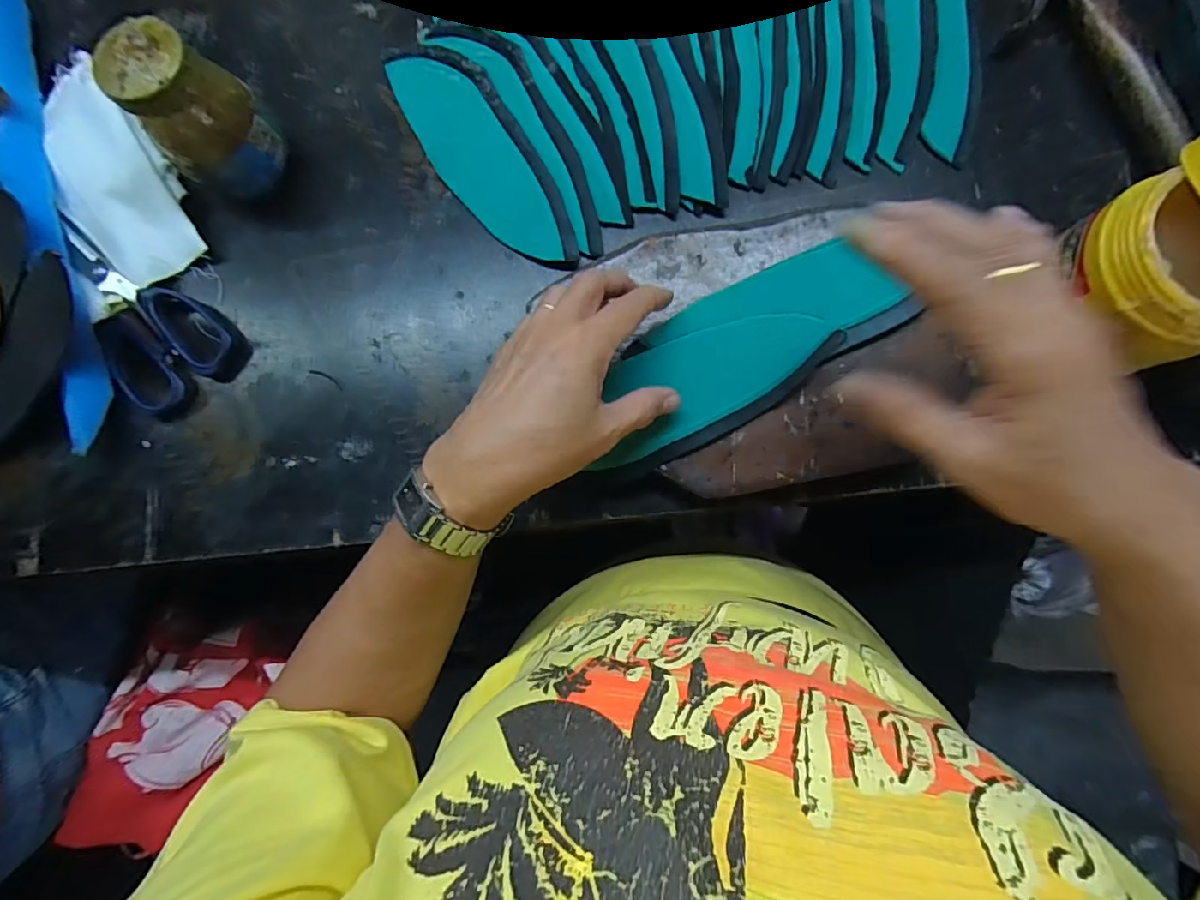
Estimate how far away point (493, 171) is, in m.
0.360
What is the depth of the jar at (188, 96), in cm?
33.6
